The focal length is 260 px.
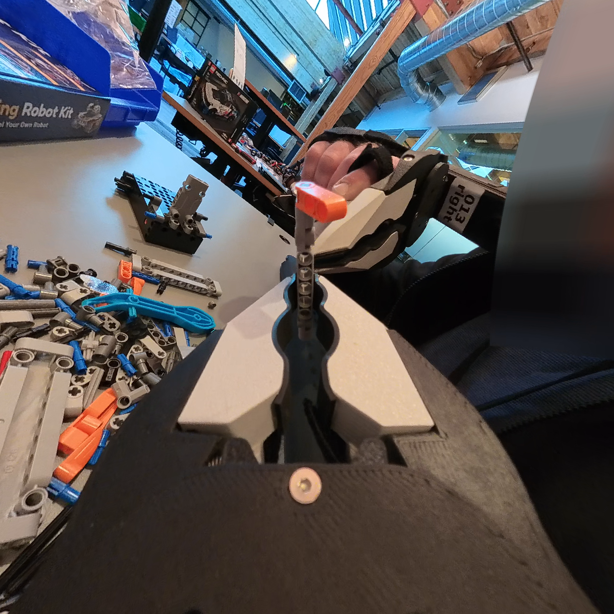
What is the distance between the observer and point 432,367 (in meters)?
0.079

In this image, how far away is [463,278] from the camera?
29.9 centimetres

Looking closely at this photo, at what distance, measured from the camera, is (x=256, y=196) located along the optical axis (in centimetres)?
183.8

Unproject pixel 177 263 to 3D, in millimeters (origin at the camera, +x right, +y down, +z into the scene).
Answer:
(-145, -49, 286)

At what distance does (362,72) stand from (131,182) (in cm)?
411.2

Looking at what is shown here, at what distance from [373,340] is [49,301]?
196 mm

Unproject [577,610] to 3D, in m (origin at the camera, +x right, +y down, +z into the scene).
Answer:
(0.041, 0.046, 0.039)

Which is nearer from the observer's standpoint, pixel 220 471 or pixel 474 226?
pixel 220 471

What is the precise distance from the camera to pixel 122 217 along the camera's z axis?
277mm

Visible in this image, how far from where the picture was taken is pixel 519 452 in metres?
0.201

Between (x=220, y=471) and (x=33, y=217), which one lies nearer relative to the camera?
(x=220, y=471)

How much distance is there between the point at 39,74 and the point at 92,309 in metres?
0.263

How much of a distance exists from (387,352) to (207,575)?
0.220ft

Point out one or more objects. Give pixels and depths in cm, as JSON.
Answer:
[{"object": "grey table", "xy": [66, 199], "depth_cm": 24.1}, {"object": "grey holed beam", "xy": [305, 262], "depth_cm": 11.0}, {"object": "orange connector", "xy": [320, 202], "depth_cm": 8.8}, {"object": "blue kit box", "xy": [50, 99], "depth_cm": 25.3}]

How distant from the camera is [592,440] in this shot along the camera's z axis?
18.0 centimetres

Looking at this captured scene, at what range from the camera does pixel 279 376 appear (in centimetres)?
7.6

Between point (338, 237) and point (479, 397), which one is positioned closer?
point (338, 237)

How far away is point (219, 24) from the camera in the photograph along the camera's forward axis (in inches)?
193.67
